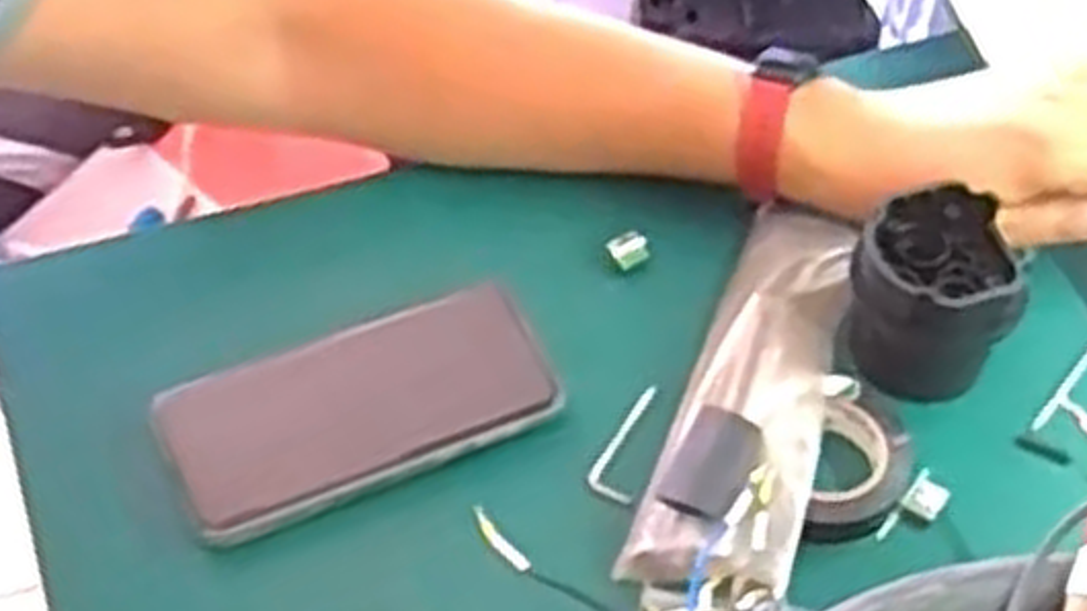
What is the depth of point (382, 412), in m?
0.663
